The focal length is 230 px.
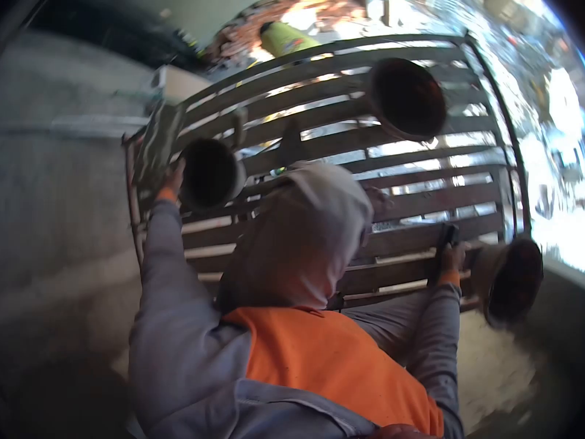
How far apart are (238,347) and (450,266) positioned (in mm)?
522

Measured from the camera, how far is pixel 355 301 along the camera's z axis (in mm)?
672

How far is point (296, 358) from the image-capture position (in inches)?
7.30

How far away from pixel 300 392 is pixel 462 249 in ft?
1.958

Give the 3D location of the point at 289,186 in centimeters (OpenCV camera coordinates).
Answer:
(-0.3, -3.6, 24.4)

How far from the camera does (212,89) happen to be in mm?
772

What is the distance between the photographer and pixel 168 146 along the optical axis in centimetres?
81.1

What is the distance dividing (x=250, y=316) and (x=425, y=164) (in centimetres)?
65.1

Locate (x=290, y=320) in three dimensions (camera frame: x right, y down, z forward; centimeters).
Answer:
(-0.1, 11.4, 23.6)

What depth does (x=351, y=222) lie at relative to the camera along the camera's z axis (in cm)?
22.8

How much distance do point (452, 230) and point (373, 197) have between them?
0.893 feet

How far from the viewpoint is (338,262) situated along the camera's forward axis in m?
0.243

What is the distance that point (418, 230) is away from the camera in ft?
2.001

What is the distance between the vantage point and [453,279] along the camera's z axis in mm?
422

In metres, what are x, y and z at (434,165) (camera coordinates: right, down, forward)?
(0.448, -0.172, 0.591)

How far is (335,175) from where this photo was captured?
243 millimetres

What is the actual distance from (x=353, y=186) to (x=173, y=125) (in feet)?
2.875

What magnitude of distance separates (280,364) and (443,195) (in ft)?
2.201
